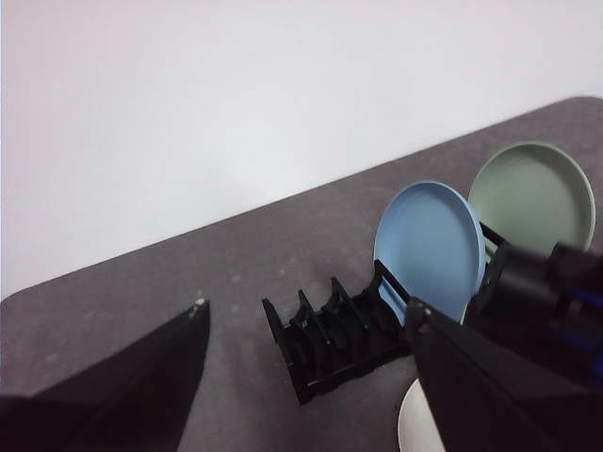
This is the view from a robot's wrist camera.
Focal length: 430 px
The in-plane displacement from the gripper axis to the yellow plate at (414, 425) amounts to 12 cm right and 30 cm down.
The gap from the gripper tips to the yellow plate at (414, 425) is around 41 cm.
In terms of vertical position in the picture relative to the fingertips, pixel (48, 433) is further down.
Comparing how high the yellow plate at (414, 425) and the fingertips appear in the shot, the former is lower.
